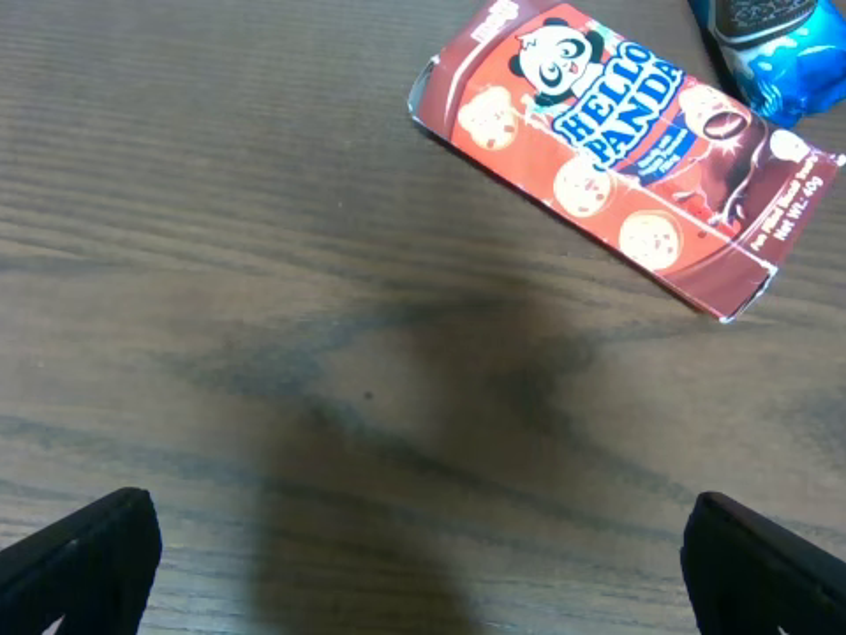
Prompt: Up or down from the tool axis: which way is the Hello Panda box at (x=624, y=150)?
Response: In the gripper's own frame, the vertical direction toward the Hello Panda box at (x=624, y=150) is up.

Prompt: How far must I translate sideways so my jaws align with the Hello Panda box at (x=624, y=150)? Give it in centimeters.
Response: In the left-right direction, the Hello Panda box at (x=624, y=150) is displaced from the claw by 7.2 cm to the right.

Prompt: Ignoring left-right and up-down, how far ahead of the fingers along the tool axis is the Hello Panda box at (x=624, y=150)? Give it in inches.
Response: The Hello Panda box at (x=624, y=150) lies ahead of the gripper tips, along the gripper axis, by 5.3 in.

